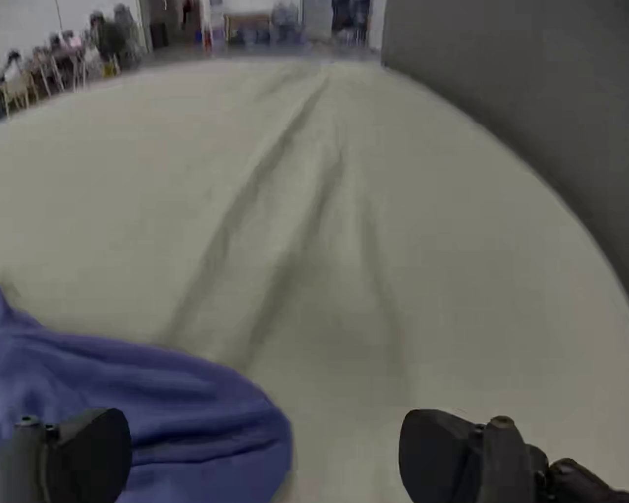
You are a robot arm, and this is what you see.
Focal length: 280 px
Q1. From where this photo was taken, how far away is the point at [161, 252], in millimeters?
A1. 200 mm

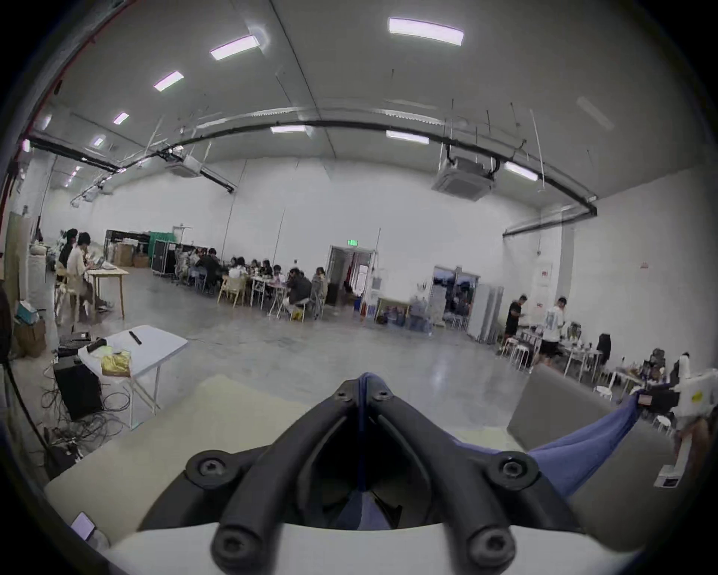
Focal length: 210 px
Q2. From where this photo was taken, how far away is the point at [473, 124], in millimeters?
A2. 3411 mm

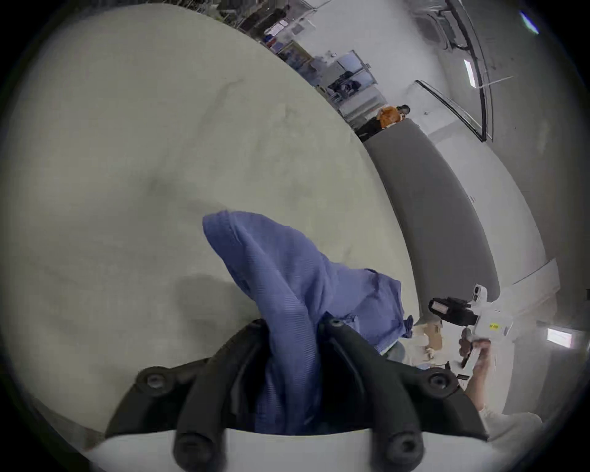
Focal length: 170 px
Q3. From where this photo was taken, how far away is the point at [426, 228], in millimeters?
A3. 830 mm

